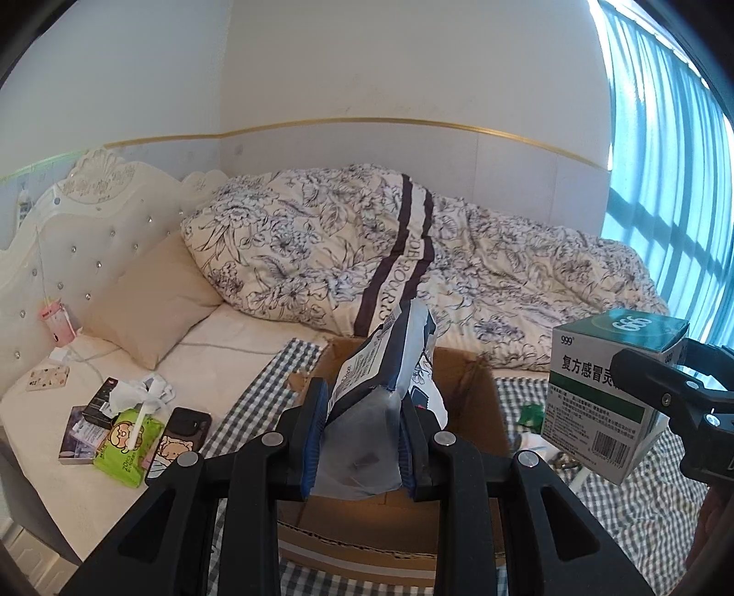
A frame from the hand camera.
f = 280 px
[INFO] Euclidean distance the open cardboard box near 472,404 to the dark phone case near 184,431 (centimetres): 44.8
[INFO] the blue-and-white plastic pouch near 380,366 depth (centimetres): 11.3
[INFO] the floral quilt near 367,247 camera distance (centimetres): 78.2
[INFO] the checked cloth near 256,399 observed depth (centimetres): 45.9
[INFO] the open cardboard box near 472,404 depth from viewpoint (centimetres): 36.3
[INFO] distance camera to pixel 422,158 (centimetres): 107.5
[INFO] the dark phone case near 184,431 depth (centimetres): 37.0
